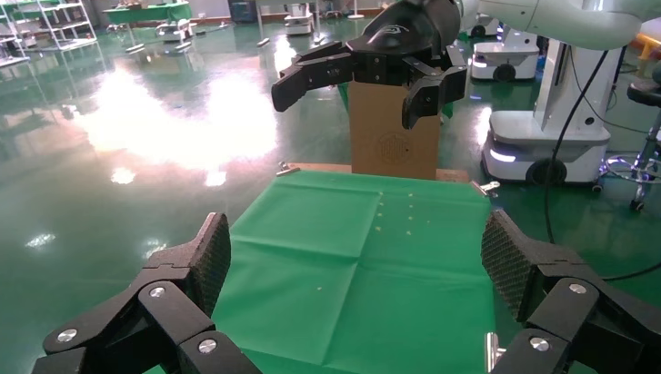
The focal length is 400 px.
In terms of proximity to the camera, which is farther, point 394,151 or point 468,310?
point 394,151

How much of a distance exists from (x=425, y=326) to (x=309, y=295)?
0.707ft

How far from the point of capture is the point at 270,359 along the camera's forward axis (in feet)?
2.02

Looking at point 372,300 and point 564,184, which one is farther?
point 564,184

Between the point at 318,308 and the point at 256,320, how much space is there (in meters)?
0.11

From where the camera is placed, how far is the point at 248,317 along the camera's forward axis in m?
0.69

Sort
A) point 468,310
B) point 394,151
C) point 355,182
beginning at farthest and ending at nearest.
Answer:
1. point 394,151
2. point 355,182
3. point 468,310

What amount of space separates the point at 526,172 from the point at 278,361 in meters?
1.85

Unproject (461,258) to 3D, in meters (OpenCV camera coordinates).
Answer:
(0.267, 0.146, 0.803)

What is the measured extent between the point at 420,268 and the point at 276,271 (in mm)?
287

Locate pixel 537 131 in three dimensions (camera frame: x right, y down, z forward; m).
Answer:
(1.047, -0.282, 2.005)

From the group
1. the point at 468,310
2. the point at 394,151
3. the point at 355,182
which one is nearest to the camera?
the point at 468,310

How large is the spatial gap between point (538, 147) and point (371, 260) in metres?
1.57

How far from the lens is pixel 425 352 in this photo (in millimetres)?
622

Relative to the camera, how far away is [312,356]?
2.040 ft

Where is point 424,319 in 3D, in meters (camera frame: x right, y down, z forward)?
(0.162, 0.230, 0.677)

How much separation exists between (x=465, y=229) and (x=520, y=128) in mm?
1401

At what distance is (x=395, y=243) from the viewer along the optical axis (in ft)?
2.80

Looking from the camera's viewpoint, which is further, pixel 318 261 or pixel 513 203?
pixel 513 203

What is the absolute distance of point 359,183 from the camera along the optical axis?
1070mm

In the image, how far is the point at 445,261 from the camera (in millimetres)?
795

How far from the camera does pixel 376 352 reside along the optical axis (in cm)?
62.5

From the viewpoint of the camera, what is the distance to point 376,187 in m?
1.05
